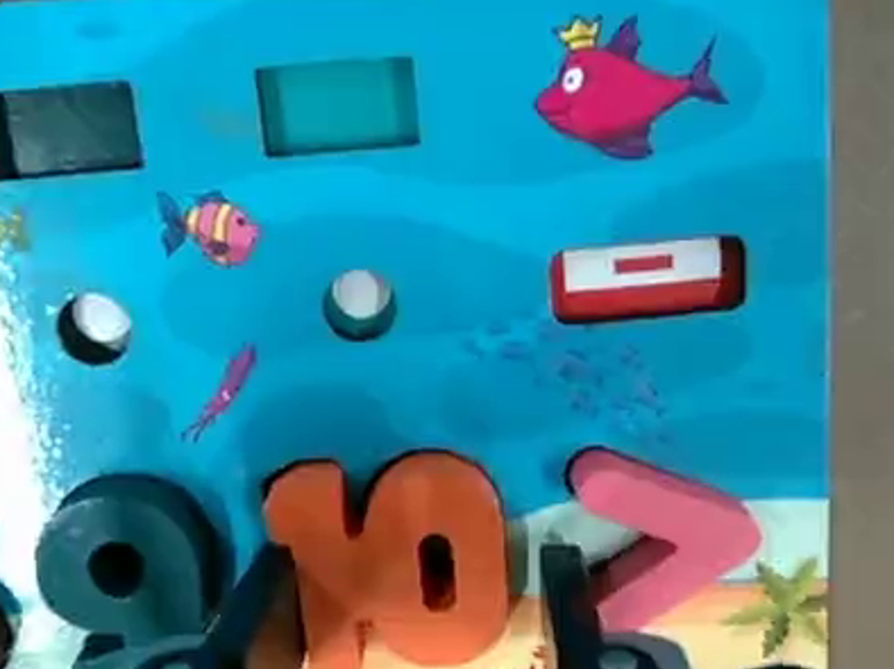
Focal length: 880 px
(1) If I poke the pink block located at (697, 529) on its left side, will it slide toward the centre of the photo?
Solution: no
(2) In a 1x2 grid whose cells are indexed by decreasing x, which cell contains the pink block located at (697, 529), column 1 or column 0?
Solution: column 0
